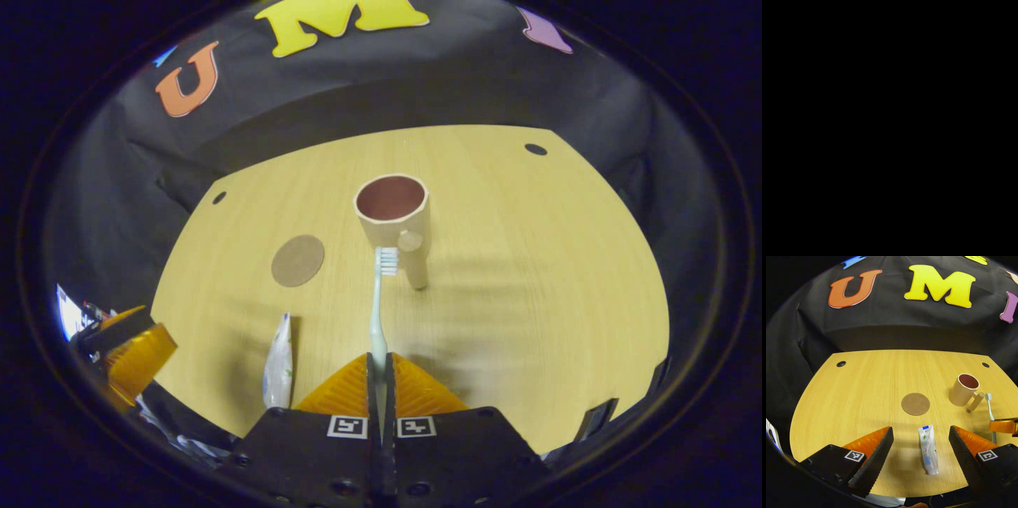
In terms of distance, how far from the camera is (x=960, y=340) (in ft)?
1.77

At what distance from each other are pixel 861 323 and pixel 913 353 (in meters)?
0.37

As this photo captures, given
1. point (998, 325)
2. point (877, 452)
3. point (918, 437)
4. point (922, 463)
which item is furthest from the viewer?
point (998, 325)

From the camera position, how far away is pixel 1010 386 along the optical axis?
0.33 m

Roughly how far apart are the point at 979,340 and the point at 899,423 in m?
0.69

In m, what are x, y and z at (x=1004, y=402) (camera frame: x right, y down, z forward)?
(0.450, 0.098, 0.276)

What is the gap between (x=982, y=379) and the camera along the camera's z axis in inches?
15.60

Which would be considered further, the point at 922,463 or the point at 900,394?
the point at 900,394

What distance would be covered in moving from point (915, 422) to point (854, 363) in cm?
44.3

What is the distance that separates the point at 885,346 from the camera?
64.6cm

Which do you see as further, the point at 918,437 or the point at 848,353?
the point at 848,353

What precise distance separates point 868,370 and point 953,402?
0.38 meters

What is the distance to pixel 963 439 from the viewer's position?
0.286 ft

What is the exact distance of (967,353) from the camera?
1.970 feet

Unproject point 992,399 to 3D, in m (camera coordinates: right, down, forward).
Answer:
(0.389, 0.081, 0.301)

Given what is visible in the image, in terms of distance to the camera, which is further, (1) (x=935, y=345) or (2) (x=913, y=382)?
(1) (x=935, y=345)

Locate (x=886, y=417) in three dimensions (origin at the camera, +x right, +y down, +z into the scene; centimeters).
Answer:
(-2.0, 11.5, 31.1)

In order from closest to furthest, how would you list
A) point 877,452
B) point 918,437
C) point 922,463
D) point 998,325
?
point 877,452 → point 922,463 → point 918,437 → point 998,325

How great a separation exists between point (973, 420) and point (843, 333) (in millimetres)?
796

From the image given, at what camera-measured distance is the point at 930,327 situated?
519 millimetres

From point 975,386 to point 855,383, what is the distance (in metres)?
0.43

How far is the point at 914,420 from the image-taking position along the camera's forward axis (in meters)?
0.29

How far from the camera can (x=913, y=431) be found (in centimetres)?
26.9
